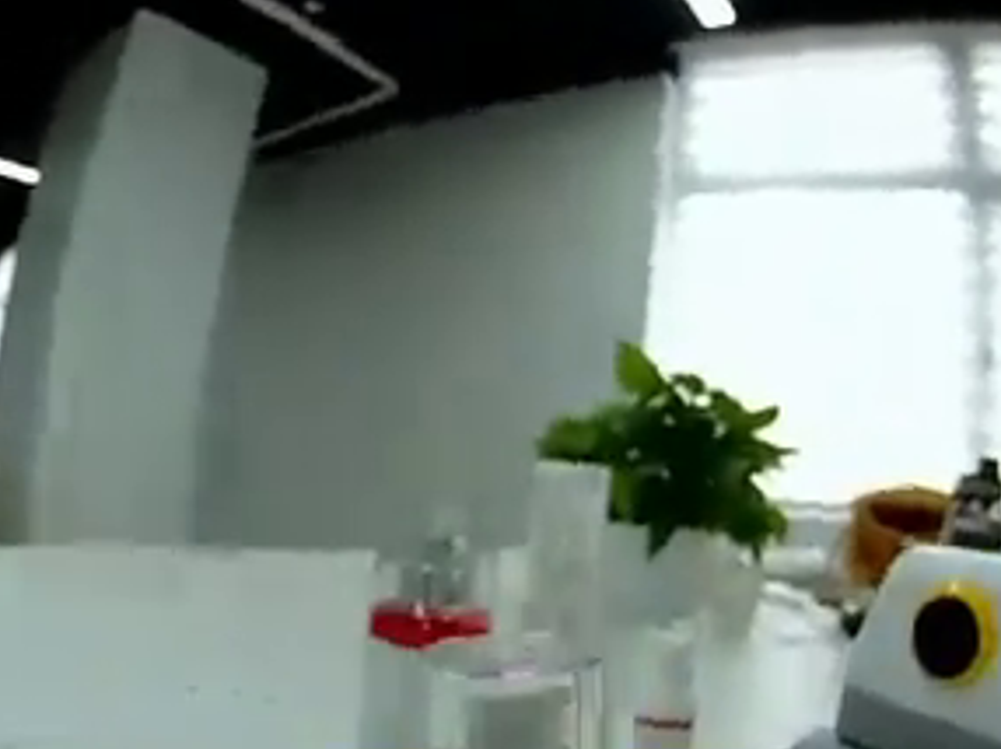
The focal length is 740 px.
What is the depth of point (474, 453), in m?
2.88
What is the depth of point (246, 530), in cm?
353.4
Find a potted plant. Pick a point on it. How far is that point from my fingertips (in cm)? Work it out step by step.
Where the fingertips would meet: at (487, 709), depth ≈ 12.4 cm
Potted plant: at (687, 449), depth ≈ 96.0 cm
Ahead = object depth − fingertip depth = 96.0 − 12.4 = 83.6 cm
Right of the fingertips ≈ 24.7 cm
Down from the fingertips ≈ -1.5 cm
Distance = √(ahead² + right² + down²) = √(83.6² + 24.7² + (-1.5)²) = 87.2 cm
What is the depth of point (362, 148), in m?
3.52
